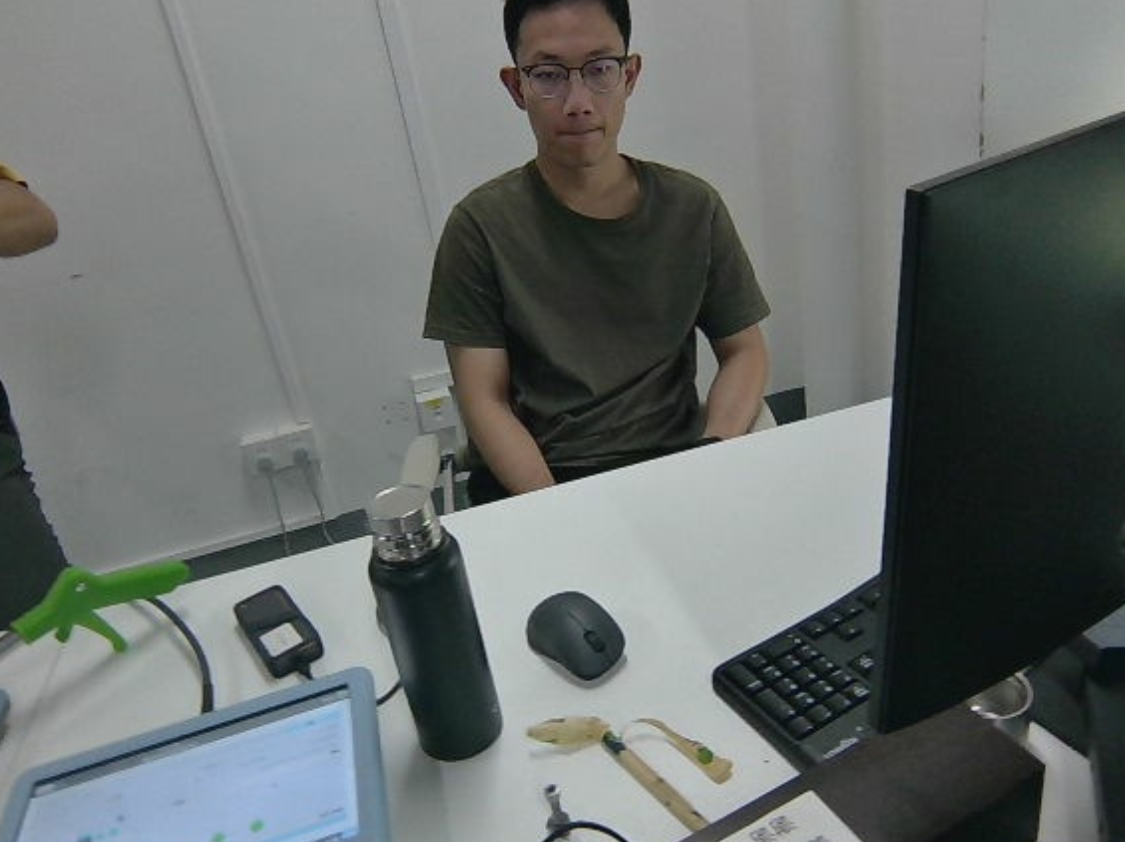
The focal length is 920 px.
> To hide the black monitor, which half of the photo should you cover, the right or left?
right
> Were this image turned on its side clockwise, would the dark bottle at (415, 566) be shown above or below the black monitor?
above
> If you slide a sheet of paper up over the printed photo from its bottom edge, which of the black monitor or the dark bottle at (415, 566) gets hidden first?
the dark bottle
